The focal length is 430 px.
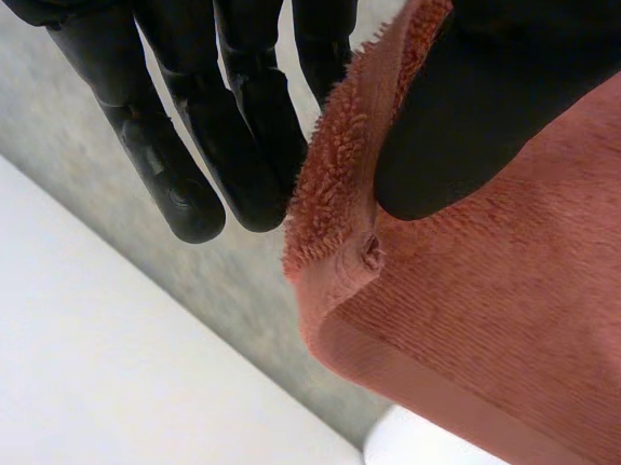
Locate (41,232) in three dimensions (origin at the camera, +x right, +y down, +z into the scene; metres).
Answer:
(-0.402, 0.000, 0.628)

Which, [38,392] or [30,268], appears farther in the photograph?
[30,268]

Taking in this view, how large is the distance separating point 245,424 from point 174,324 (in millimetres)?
199

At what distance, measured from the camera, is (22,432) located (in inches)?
14.74

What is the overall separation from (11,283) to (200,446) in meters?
0.302

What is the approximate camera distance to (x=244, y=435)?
1.870ft

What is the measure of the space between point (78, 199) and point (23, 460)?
473 millimetres

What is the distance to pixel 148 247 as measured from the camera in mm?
736

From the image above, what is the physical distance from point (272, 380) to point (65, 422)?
1.308 feet

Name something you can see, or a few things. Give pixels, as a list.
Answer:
- towel (502,317)

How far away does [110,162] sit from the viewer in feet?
2.367

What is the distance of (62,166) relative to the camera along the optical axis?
2.363ft

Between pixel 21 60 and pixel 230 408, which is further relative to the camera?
pixel 21 60

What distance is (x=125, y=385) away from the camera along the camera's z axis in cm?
50.2

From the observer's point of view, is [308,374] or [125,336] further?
[308,374]

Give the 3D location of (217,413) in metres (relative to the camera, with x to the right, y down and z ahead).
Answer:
(-0.126, 0.247, 0.572)

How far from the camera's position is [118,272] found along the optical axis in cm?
68.6

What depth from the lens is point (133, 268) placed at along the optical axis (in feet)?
2.382
